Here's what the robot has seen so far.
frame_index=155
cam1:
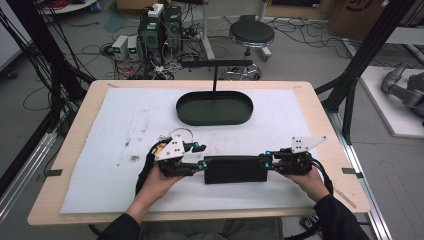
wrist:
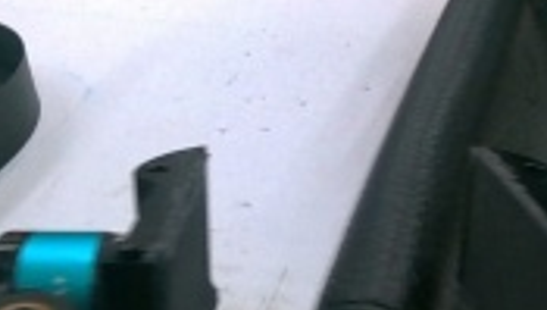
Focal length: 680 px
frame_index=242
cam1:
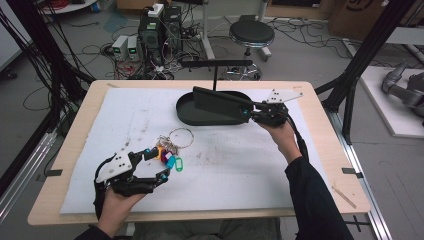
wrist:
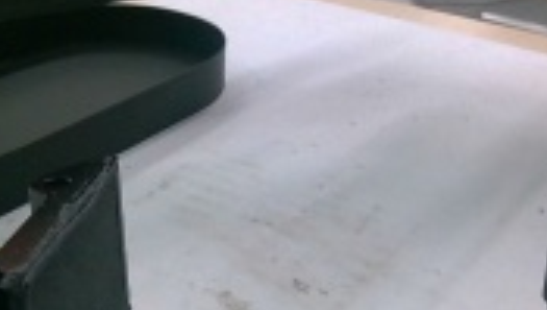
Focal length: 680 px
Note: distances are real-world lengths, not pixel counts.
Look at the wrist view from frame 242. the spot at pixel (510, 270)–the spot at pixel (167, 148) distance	193 mm
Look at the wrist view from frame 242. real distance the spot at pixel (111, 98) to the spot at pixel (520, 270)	272 mm
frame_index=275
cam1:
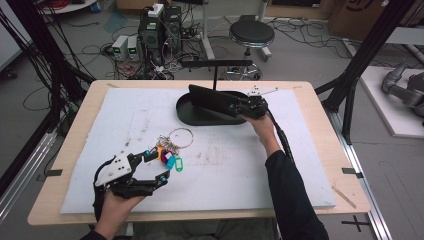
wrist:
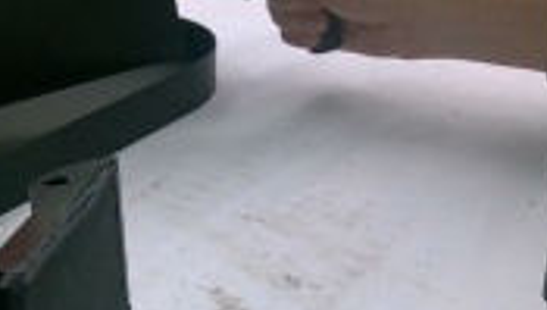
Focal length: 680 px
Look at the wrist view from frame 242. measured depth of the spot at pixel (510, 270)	295 mm
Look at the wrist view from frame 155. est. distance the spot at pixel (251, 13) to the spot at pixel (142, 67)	85 mm
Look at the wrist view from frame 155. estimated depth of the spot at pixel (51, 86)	358 mm
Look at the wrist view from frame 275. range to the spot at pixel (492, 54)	403 mm
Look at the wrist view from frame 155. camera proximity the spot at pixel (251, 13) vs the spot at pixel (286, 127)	The spot at pixel (286, 127)
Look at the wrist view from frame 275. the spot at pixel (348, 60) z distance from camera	524 mm
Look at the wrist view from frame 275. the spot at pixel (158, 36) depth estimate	414 mm
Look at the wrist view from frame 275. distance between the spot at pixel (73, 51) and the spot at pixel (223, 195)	127 mm
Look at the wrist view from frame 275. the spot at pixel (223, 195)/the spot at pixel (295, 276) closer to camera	The spot at pixel (295, 276)
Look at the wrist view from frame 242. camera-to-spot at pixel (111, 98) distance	440 mm
